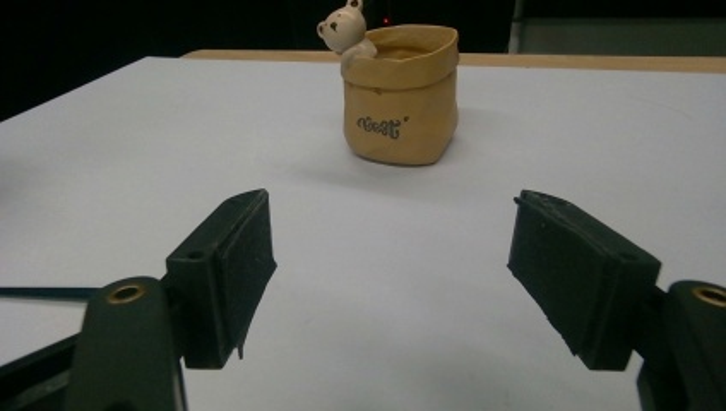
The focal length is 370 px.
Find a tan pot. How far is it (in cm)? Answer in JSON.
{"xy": [401, 112], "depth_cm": 23.5}
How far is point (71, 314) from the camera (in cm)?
20.5
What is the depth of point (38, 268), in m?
0.24
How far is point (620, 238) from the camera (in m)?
0.07
